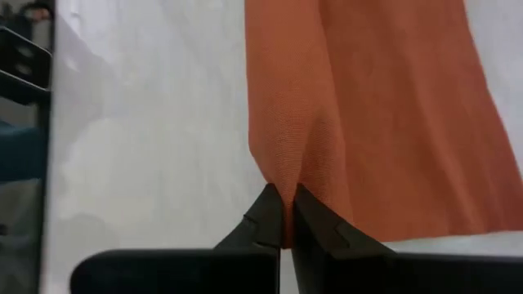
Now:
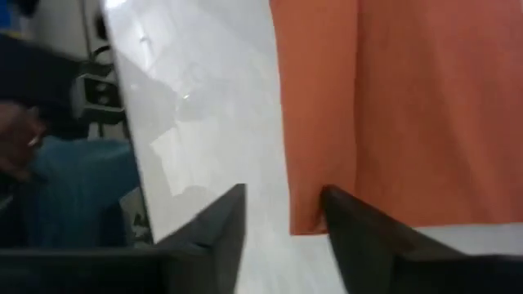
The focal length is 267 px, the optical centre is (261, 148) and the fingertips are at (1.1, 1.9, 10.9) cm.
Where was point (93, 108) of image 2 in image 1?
[4, 73]
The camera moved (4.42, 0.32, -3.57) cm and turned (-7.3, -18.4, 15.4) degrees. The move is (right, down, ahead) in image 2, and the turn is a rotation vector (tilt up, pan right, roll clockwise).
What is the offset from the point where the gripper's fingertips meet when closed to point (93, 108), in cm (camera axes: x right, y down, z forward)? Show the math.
Same point in image 1: (4, 73)
Lens distortion: small
With the camera's turn undone = (4, 73) rotated by (7.3, 18.4, -15.4) degrees = (117, 104)
Shift in x = 117 − 93 = 24 px
Pixels from centre = 117 − 261 = -144 px
Depth = (focal length × move right − pixels from centre × move ahead) ÷ shift = (267 × 4.42 − (-144) × (-3.57)) ÷ 24 = (1180.14 − 514.08) ÷ 24 = 666.06 ÷ 24 = 27.8 cm
Right of the camera ≈ -17.7 cm
Down from the camera ≈ -4.3 cm
Offset = (right, down, depth) − fingertips = (-17.7, -4.3, 27.8) − (1.1, 1.9, 10.9) = (-18.8, -6.2, 16.9) cm
Between the fingers? no
